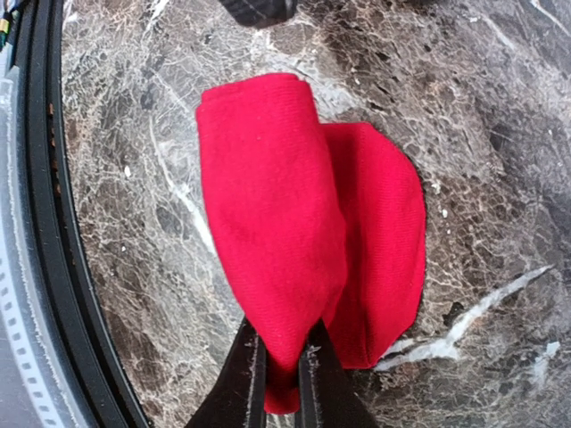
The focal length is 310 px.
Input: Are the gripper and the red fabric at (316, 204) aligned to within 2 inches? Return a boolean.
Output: true
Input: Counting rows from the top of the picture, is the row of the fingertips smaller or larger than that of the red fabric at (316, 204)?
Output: The row number is larger for the fingertips.
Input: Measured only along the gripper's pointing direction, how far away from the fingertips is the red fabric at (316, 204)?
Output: 0.2 inches or so.
